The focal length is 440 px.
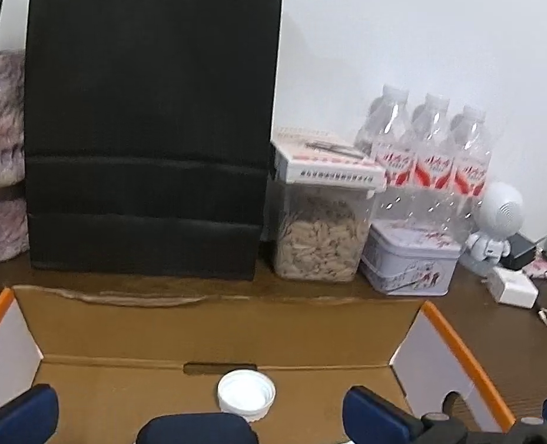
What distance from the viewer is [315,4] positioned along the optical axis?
19.29 inches

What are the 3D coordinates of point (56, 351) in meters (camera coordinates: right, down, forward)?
(-0.168, 0.100, 0.301)

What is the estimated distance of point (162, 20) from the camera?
0.378m

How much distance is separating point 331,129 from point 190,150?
0.210 meters

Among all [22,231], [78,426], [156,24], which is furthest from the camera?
[22,231]

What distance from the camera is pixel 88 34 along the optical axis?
1.218 feet

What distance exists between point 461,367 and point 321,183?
203 millimetres

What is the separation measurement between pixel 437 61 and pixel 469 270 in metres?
0.294

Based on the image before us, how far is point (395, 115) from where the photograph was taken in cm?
52.6

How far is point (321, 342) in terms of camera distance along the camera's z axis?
0.339 m

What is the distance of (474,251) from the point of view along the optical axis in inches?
23.79

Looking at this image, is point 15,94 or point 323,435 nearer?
point 323,435

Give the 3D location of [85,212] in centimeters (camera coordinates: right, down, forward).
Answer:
(-19.6, -1.4, 43.0)

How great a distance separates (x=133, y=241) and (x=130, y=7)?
24.4 cm

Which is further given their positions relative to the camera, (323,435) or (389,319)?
(389,319)

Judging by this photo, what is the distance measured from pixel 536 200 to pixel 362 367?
49.2 cm

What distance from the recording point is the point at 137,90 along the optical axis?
0.398 metres

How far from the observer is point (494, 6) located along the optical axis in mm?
512

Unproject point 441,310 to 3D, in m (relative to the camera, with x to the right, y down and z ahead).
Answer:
(0.199, 0.096, 0.477)

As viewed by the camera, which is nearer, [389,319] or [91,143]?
[389,319]

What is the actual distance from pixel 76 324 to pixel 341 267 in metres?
0.299

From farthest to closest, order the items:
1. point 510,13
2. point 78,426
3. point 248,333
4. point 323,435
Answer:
point 510,13 → point 248,333 → point 323,435 → point 78,426

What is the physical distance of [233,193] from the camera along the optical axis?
44.3cm
